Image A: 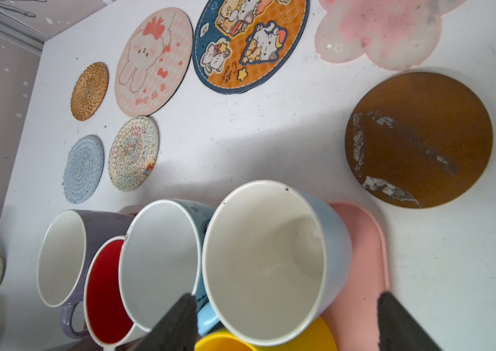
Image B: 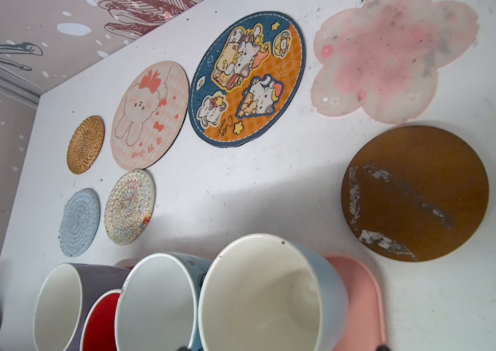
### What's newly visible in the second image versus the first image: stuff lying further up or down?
up

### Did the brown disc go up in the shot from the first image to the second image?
no

